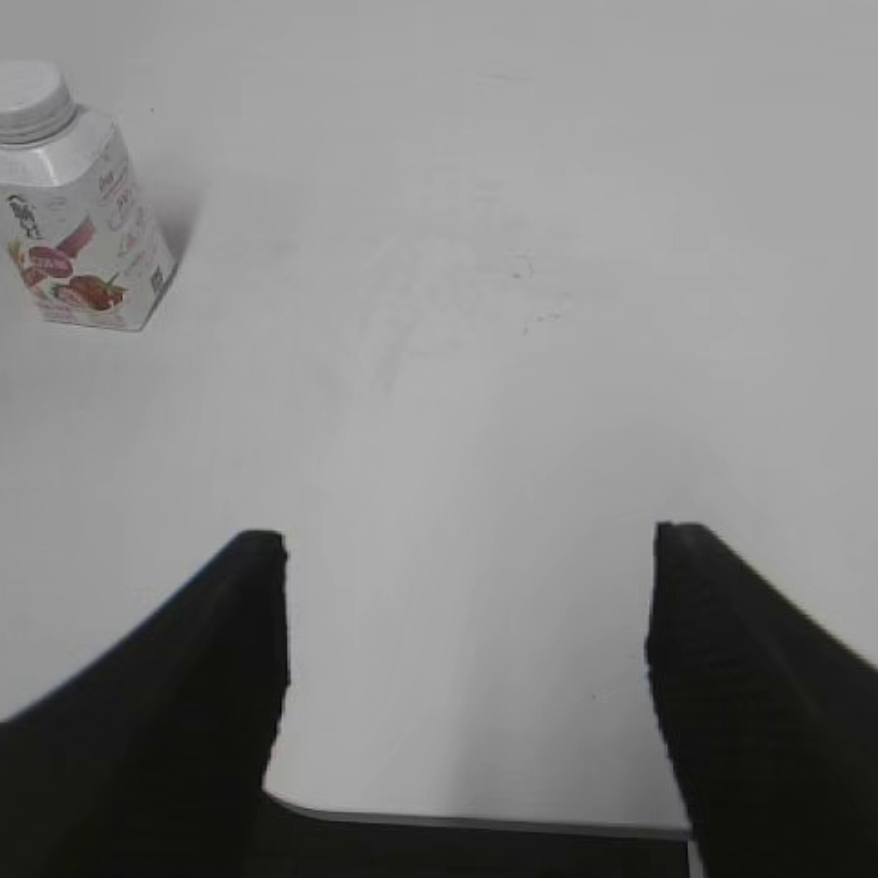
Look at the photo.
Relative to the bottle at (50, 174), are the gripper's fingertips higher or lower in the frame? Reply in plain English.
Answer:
In the frame, the gripper's fingertips appear lower than the bottle at (50, 174).
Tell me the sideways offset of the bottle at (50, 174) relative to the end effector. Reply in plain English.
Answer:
The lateral offset of the bottle at (50, 174) from the gripper fingertips is 17.5 cm to the left.
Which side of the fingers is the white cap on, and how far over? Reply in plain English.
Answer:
To line the gripper up with the white cap, it needs to move 18.0 cm to the left.
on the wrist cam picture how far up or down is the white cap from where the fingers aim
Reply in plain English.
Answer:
In the end effector frame, the vertical misalignment between the approach axis and the white cap is 3.3 cm up.
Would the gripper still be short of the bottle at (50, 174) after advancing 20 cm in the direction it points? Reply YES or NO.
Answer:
YES
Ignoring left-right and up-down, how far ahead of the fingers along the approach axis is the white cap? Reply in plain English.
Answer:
In the pointing direction, the distance still to close between the jaws and the white cap is 29.8 cm.
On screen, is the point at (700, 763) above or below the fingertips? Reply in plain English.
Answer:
The point at (700, 763) appears below the fingertips in the 2D image.
